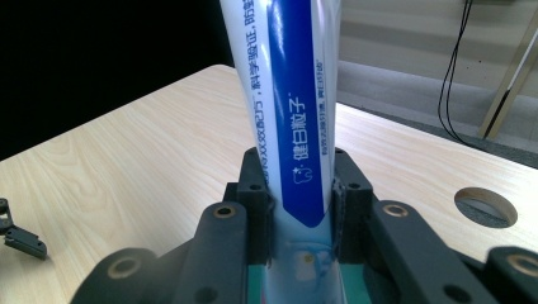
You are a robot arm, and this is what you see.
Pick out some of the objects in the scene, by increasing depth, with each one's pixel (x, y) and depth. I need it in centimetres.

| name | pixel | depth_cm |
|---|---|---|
| black plastic part | [424, 270] | 6.3 |
| black plastic part | [510, 274] | 6.6 |
| black plastic part | [251, 191] | 9.6 |
| black cable | [449, 75] | 123.3 |

